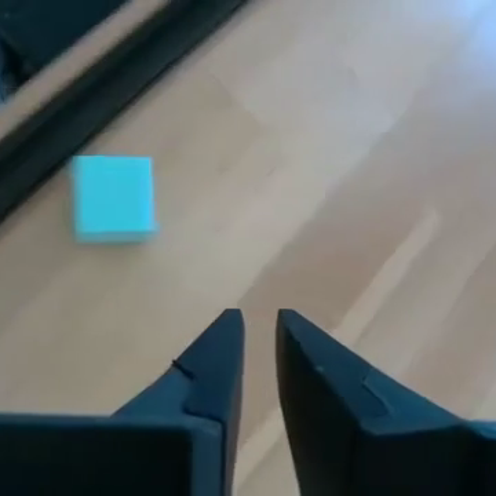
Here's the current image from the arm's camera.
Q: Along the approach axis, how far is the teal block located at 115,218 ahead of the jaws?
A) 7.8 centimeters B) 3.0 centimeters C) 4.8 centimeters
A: A
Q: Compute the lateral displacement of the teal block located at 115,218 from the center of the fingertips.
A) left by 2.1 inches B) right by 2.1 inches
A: A
